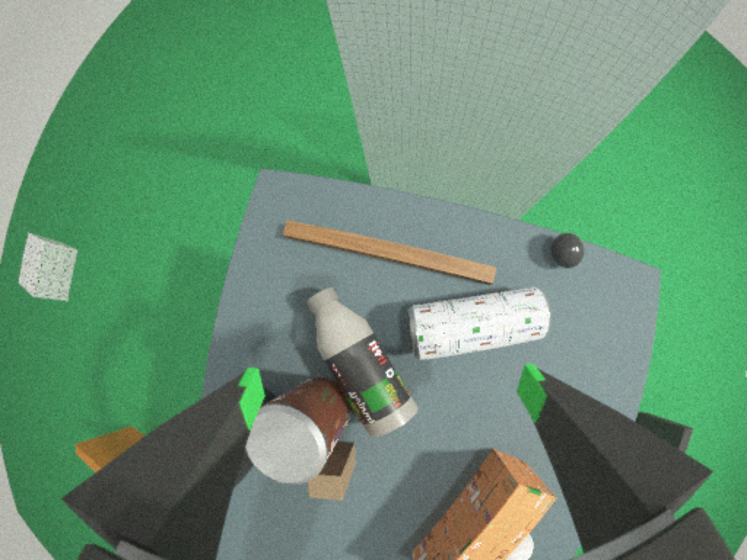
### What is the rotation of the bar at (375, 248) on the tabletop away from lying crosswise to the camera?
Approx. 14 degrees.

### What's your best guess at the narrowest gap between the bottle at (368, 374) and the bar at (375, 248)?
Approx. 44 millimeters.

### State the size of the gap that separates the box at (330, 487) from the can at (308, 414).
Approx. 9 millimeters.

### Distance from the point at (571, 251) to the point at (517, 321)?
Approx. 101 millimeters.

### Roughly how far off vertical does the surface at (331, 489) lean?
Approx. 90 degrees.

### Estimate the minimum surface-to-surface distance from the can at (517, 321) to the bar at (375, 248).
Approx. 12 millimeters.

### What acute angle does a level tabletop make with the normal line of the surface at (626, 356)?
Approx. 90 degrees.

